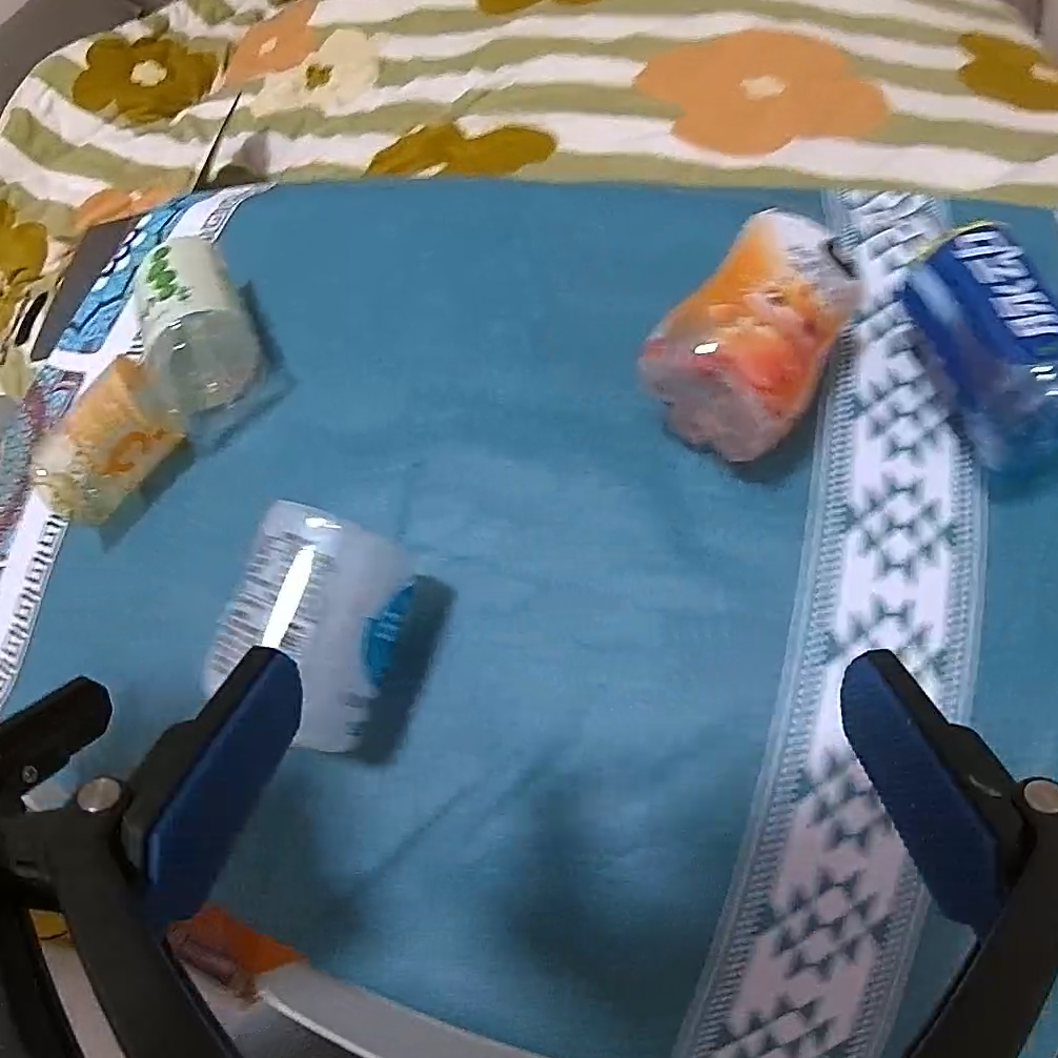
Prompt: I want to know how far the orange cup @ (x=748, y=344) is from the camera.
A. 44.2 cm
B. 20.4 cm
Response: B.

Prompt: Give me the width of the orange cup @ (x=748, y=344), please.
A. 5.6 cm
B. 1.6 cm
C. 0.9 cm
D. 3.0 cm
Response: A.

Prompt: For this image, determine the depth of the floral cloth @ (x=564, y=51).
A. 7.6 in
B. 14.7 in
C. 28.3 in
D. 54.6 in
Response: C.

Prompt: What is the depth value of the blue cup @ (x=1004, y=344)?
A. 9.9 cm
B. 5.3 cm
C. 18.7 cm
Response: C.

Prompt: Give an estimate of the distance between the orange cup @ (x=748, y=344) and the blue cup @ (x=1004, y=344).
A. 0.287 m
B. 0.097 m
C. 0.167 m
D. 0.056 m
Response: B.

